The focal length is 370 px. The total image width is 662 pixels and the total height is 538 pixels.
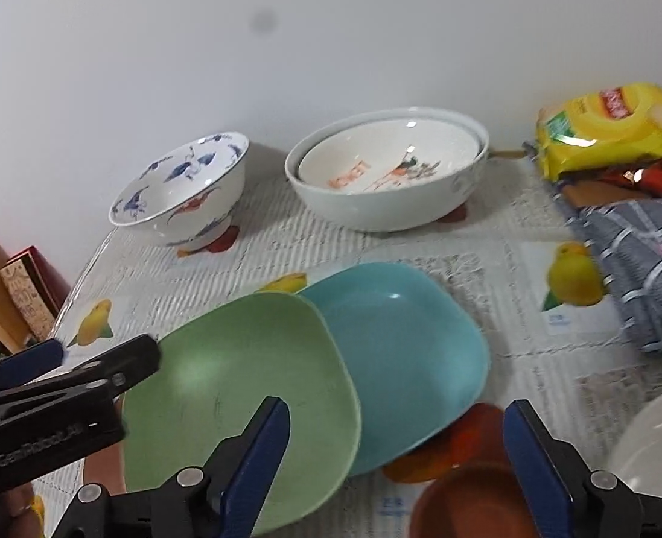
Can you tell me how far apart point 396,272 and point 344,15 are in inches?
12.06

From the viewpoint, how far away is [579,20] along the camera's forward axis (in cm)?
29.7

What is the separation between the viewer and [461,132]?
1.166 ft

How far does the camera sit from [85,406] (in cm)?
10.7

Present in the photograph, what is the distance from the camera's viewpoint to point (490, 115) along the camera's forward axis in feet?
1.329

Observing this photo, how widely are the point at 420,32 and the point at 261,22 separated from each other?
183mm

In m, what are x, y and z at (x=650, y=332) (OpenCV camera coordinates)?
(0.210, 0.037, 0.177)

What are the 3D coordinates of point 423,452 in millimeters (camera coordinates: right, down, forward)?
(51, 107, 193)

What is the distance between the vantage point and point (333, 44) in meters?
0.378

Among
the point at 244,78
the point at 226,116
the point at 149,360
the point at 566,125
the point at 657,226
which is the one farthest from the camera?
the point at 226,116

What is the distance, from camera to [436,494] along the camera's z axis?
150mm

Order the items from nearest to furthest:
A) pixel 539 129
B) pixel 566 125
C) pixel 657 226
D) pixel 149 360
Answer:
pixel 149 360 → pixel 657 226 → pixel 566 125 → pixel 539 129

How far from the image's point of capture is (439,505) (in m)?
0.148

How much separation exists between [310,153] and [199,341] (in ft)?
0.783

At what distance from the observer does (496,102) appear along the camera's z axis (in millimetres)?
393

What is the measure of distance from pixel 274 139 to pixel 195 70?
0.475ft

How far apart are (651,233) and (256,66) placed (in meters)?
0.449

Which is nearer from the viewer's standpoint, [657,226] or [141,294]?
[657,226]

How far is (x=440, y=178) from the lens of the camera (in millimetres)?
270

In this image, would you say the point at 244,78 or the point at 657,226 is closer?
the point at 657,226

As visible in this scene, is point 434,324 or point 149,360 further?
point 434,324

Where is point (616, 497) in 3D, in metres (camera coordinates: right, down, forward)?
(0.055, 0.045, 0.047)

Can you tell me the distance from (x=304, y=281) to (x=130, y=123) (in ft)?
1.255
